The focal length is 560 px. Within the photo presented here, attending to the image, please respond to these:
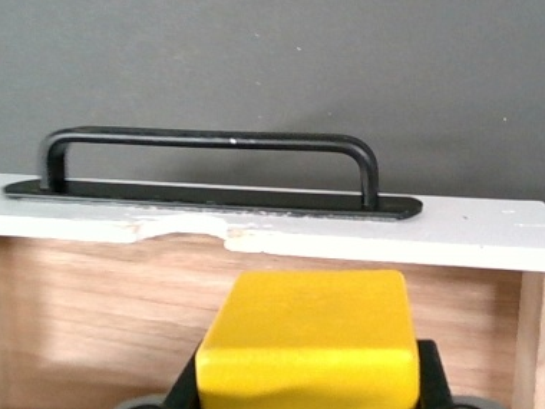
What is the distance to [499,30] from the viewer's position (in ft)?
1.150

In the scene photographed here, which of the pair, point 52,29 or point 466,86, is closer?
point 466,86

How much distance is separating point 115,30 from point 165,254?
19.5 centimetres

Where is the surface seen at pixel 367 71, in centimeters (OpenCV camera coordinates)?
(6.6, -9.3, 37.9)

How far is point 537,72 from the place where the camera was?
35.1cm

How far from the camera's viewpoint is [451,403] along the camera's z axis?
12.1cm

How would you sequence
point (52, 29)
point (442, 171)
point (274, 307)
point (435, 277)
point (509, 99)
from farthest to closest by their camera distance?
1. point (52, 29)
2. point (442, 171)
3. point (509, 99)
4. point (435, 277)
5. point (274, 307)

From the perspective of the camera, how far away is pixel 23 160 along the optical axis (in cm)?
46.0

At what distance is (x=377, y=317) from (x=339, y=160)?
27.2 cm

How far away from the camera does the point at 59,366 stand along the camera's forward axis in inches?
13.79

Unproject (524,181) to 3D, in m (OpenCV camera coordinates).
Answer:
(0.176, -0.016, 0.371)

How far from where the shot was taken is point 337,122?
39.2 centimetres

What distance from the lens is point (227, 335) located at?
0.434 feet

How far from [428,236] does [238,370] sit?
0.118m

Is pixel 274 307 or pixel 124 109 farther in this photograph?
pixel 124 109

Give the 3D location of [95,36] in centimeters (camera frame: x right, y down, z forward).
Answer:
(-12.9, -12.4, 42.2)

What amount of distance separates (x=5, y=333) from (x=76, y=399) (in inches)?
2.27

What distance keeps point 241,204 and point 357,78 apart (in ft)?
0.544

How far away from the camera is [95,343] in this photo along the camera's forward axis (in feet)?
1.118

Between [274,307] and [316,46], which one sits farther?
[316,46]

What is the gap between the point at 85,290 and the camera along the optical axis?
33.3 centimetres

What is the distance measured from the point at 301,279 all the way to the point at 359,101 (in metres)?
0.251

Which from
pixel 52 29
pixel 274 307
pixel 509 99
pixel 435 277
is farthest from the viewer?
pixel 52 29
